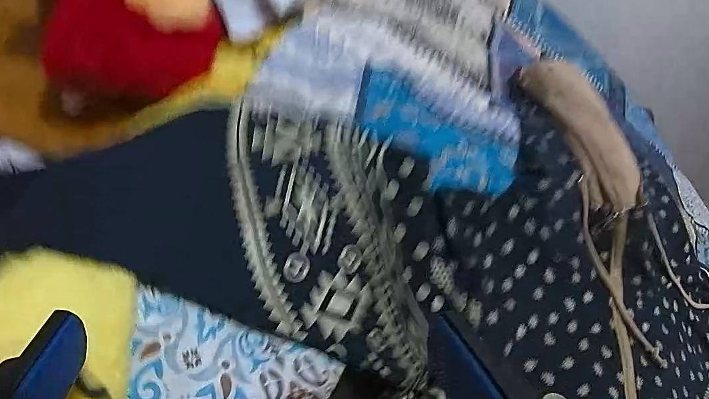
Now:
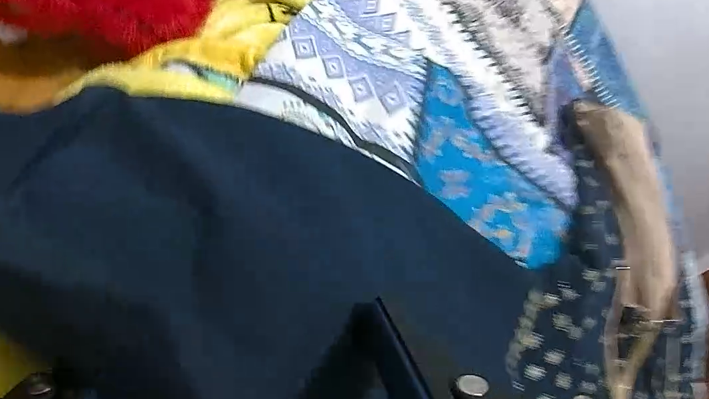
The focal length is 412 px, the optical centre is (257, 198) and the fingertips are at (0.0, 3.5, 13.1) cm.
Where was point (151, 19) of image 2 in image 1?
[172, 75]
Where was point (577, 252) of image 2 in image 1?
[528, 172]
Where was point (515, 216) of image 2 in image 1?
[467, 160]
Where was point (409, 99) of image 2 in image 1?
[351, 93]
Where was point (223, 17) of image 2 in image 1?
[222, 63]
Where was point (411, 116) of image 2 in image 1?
[352, 103]
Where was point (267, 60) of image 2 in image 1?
[252, 86]
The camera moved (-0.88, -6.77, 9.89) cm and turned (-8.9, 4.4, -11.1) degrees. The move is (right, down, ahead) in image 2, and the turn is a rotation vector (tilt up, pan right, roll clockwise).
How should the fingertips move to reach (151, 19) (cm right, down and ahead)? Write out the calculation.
Same point in image 1: (172, 75)
Lens distortion: too large to triangulate
Depth ≈ 21.7 cm
Right of the camera ≈ -6.1 cm
Down from the camera ≈ -10.4 cm
Offset = (right, down, depth) - fingertips = (-6.1, -10.4, 21.7) - (0.0, 3.5, 13.1) = (-6.1, -13.9, 8.6) cm
Between the fingers? no
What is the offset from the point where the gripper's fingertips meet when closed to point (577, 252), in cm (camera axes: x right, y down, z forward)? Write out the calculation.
Same point in image 1: (528, 172)
Lens distortion: too large to triangulate
Depth ≈ 24.1 cm
Right of the camera ≈ 24.3 cm
Down from the camera ≈ 4.0 cm
Offset = (right, down, depth) - fingertips = (24.3, 4.0, 24.1) - (0.0, 3.5, 13.1) = (24.3, 0.5, 11.0) cm
Between the fingers? no
